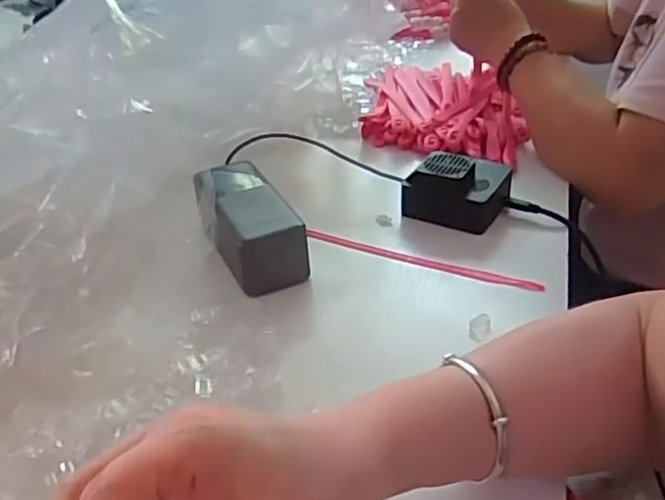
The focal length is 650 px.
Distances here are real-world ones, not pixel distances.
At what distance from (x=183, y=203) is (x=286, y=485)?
14.47 inches

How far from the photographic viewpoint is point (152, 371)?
427mm

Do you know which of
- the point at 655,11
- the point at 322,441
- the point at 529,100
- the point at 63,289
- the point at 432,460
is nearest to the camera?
the point at 322,441

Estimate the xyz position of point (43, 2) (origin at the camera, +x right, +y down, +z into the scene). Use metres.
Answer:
(-0.628, -0.539, 1.427)

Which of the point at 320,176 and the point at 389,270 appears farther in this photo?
the point at 320,176

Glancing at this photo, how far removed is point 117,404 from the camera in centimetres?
39.7

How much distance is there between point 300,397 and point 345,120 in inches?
16.70

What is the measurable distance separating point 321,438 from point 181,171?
378mm

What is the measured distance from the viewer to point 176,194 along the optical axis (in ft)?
1.873

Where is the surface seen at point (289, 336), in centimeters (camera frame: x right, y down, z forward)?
(-2.9, 6.0, 45.4)

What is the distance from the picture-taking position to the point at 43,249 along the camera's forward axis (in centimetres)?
48.9

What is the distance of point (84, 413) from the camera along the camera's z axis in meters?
0.394

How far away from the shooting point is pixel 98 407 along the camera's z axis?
1.304 feet

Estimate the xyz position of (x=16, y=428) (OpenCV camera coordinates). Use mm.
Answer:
(-185, 105, 388)

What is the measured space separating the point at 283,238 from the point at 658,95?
1.083 ft

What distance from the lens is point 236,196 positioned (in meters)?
0.523

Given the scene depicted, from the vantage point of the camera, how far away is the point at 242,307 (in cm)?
48.2

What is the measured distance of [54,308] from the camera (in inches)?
17.77

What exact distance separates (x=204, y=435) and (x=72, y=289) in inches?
10.81

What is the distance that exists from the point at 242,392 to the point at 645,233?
0.525 metres

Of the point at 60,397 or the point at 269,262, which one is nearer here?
the point at 60,397

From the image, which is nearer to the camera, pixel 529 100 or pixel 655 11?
pixel 529 100

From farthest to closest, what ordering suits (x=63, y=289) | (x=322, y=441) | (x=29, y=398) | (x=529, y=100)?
(x=529, y=100) → (x=63, y=289) → (x=29, y=398) → (x=322, y=441)
